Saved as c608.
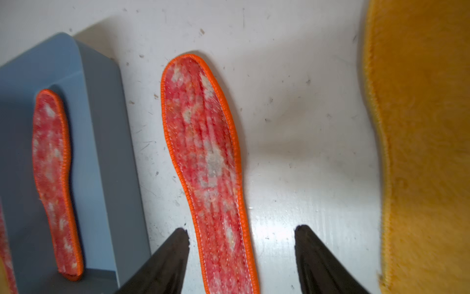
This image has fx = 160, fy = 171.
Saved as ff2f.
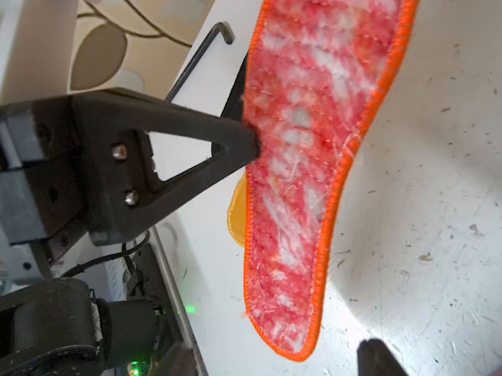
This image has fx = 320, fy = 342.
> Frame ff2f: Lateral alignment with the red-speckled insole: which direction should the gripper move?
Right.
